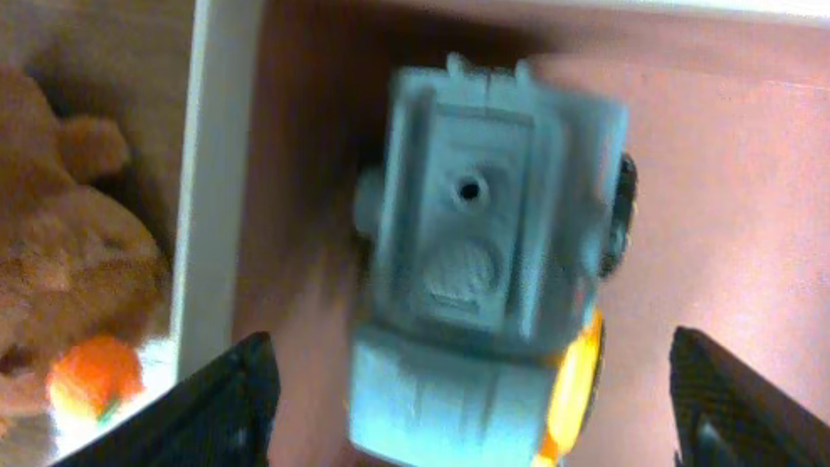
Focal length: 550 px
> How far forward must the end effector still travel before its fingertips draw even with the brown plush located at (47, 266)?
~2.0 in
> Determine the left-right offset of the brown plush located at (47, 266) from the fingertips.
left: 4.5 in
